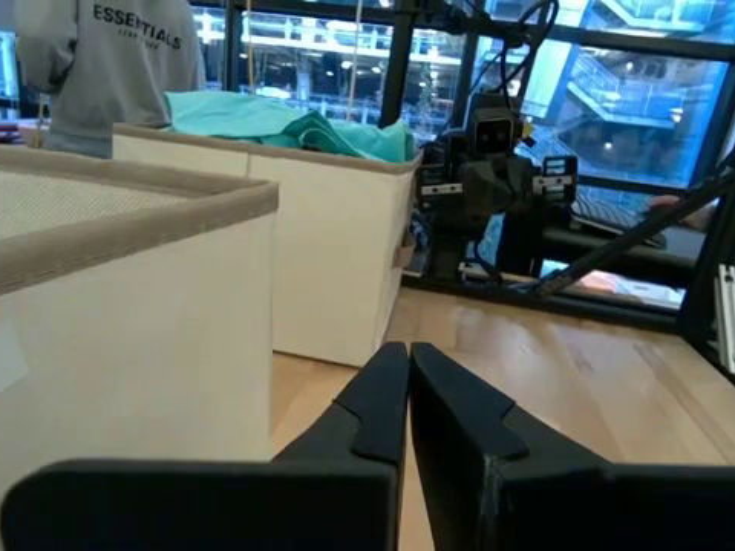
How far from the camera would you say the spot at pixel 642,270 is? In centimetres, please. 84.8 centimetres
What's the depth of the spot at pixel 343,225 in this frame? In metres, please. 0.456 metres
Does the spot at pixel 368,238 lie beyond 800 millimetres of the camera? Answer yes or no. no
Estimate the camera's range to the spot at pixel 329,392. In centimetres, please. 44.7 centimetres
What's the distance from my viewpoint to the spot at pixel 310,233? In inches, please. 18.2 inches
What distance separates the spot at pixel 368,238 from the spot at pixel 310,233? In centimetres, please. 5.5 centimetres
